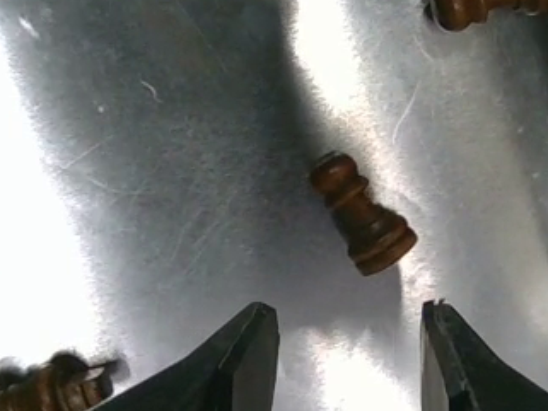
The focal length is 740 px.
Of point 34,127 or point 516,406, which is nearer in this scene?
point 516,406

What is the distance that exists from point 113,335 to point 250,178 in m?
0.050

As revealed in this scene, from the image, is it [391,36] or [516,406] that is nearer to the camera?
[516,406]

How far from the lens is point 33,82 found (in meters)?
0.167

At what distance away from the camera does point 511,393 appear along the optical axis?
0.292 ft

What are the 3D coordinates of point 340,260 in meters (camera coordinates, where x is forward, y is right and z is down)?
(0.181, 0.017, 0.013)

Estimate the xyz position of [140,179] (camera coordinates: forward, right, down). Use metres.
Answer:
(0.173, -0.029, -0.006)

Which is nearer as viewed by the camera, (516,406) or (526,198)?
(516,406)

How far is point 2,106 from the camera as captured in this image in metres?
0.168

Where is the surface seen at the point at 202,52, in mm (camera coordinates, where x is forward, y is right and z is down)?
(167, -15, -33)

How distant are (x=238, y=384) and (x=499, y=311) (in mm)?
98

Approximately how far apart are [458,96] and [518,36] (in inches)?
0.77

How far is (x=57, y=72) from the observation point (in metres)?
0.167

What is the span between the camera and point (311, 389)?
0.619 feet

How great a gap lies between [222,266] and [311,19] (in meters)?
0.061

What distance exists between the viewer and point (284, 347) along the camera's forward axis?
0.185m

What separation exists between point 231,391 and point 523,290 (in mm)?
105

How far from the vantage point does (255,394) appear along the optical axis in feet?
0.424

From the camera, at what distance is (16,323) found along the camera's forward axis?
18.1 cm

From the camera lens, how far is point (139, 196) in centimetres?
17.5

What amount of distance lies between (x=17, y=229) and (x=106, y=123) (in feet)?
0.103
